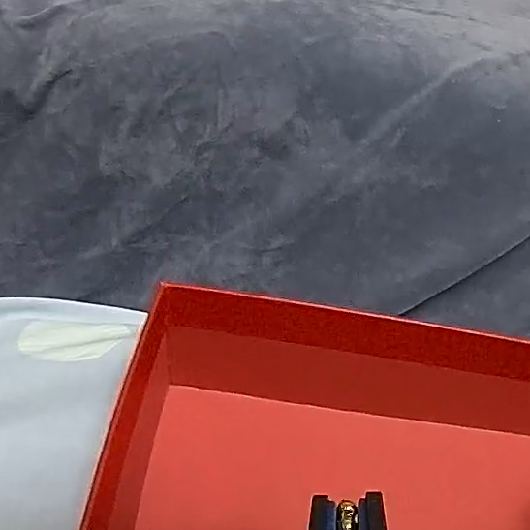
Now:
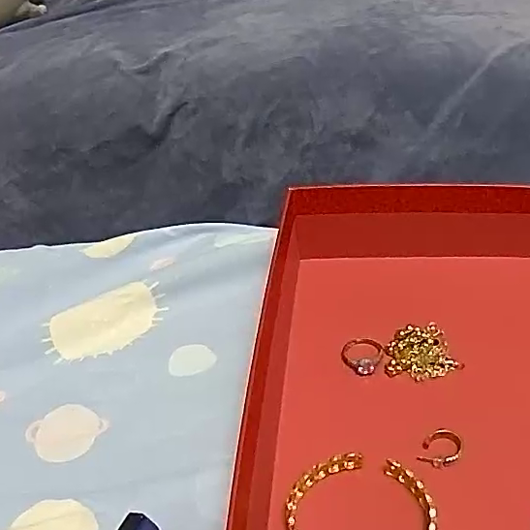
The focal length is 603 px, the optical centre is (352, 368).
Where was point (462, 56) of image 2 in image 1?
[415, 63]
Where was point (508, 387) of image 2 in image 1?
out of view
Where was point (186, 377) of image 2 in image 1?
out of view
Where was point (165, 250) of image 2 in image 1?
out of view
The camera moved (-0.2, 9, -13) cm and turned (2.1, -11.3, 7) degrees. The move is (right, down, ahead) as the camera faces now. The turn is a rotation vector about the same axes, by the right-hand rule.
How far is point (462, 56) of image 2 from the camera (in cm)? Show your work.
Same point in image 1: (415, 63)
Lens distortion: too large to triangulate
Depth by eye ≈ 68.7 cm
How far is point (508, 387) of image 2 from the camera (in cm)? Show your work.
Same point in image 1: out of view, so can't triangulate
Depth by eye ≈ 28.1 cm
